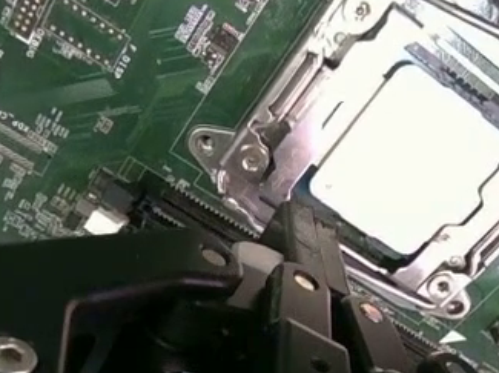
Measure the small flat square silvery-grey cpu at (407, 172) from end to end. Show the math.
Real size: about 4.4 cm
Edges: (364, 231), (463, 98)
Size in the image = sqrt((463 - 364)^2 + (231 - 98)^2) = 166 px
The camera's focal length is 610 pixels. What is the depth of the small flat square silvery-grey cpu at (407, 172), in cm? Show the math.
Depth = focal length * real size / size in the image = 610 * 4.4 / 166 = 16.2 cm
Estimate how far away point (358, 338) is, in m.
0.114
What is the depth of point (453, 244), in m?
0.179
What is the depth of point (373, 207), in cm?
17.2
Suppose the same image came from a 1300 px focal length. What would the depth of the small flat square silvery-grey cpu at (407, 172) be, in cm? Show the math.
Depth = focal length * real size / size in the image = 1300 * 4.4 / 166 = 34.5 cm
